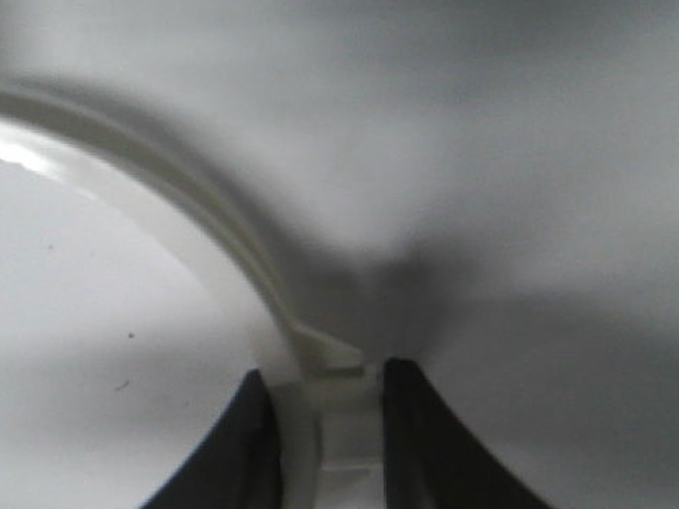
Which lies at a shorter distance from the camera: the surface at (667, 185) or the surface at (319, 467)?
The surface at (319, 467)
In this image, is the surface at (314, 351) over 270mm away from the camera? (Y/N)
N
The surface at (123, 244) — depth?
About 120mm
